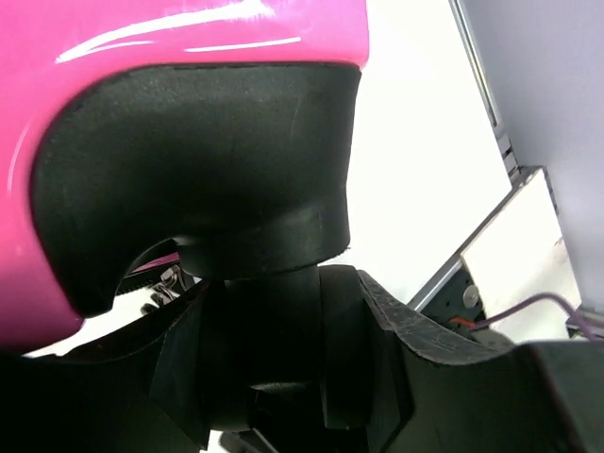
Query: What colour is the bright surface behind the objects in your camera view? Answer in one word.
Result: White
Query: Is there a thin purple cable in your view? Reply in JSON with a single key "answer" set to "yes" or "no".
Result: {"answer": "yes"}
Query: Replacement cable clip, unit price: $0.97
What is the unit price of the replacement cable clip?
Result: The replacement cable clip costs $0.97 per unit.
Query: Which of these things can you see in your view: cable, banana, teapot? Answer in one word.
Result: Cable
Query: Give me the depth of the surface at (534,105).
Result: 18.2 inches.
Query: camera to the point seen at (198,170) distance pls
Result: 3.2 inches.
